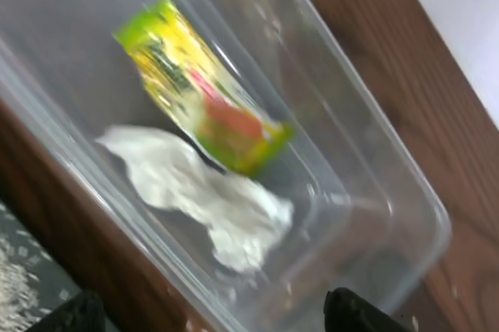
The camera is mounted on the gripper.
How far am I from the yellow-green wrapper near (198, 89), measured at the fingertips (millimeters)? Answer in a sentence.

The distance from the fingertips to the yellow-green wrapper near (198, 89) is 171 millimetres.

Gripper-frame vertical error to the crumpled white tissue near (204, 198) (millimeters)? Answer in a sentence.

For the arm to point straight at the crumpled white tissue near (204, 198), its up/down shift in the gripper frame is 41 millimetres down.

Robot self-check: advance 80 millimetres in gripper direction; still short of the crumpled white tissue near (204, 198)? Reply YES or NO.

YES

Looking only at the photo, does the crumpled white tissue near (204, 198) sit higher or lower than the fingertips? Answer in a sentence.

In the photo, the crumpled white tissue near (204, 198) appears higher than the fingertips.

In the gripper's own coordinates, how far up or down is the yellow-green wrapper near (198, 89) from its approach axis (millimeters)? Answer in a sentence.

The TCP, moving up or down in the gripper's own frame to center on the yellow-green wrapper near (198, 89), needs to go 24 millimetres up.

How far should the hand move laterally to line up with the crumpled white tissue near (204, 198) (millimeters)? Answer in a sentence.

The left/right displacement of the crumpled white tissue near (204, 198) relative to the tool tip is 5 millimetres left.

